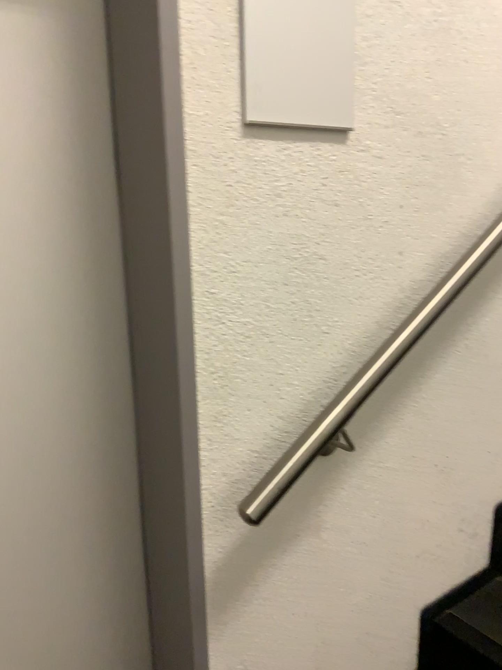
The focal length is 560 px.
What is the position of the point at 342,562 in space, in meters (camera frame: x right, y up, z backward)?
(0.18, -0.47, -1.11)

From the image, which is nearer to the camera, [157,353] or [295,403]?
[157,353]

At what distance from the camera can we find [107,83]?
0.80 metres

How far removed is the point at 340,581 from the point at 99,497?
520mm

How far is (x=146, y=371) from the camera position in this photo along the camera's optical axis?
82cm

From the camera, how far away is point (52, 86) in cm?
76

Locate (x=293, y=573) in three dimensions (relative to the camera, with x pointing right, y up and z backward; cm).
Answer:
(8, -45, -103)

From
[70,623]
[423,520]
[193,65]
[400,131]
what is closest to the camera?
[193,65]

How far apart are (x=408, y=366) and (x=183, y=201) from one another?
613mm

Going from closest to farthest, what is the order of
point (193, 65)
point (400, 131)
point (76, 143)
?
point (193, 65) < point (76, 143) < point (400, 131)

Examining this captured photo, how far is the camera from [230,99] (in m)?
0.78

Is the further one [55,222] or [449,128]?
[449,128]

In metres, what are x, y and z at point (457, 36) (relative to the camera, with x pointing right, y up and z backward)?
(0.38, 0.53, -1.01)

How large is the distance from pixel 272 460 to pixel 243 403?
0.34ft

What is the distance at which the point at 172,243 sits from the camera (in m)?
0.75

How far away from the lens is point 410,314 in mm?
1051

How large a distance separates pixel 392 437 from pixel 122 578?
57cm

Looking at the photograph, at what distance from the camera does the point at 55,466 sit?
0.86m

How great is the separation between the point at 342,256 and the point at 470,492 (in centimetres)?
68

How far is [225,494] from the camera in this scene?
0.86m

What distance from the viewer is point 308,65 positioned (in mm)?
851

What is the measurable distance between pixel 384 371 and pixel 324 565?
0.40m
